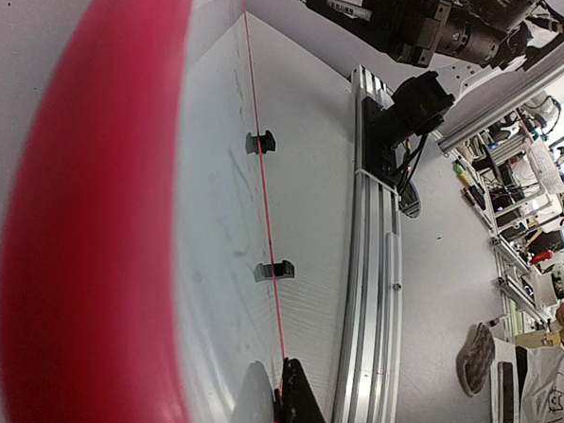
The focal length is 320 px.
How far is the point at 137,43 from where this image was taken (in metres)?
0.280

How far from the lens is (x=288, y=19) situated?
55.8 cm

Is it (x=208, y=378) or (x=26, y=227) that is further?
(x=208, y=378)

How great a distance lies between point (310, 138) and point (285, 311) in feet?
0.846

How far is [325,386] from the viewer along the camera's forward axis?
12.18 inches

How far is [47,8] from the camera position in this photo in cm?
28.4

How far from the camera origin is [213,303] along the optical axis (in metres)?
0.261

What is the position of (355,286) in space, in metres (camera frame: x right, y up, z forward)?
(0.090, -0.092, 0.381)

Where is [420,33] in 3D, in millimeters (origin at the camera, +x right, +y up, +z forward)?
(110, 139, 212)

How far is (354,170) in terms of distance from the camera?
496 millimetres

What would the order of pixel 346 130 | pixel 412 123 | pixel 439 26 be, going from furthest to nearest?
pixel 346 130, pixel 412 123, pixel 439 26

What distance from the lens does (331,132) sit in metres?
0.504

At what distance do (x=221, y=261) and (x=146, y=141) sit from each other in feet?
0.409

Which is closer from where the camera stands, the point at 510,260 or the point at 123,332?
the point at 123,332

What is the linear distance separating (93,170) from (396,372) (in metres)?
0.393

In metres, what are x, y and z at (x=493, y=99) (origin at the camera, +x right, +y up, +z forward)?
(0.504, 0.260, 0.622)

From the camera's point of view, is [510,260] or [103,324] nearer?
[103,324]

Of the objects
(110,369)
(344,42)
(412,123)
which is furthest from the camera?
(344,42)

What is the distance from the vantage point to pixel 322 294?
1.177 ft

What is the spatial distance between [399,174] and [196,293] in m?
0.417

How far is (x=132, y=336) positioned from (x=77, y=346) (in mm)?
39

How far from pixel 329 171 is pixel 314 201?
0.066 metres

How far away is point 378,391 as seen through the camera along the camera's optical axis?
329mm
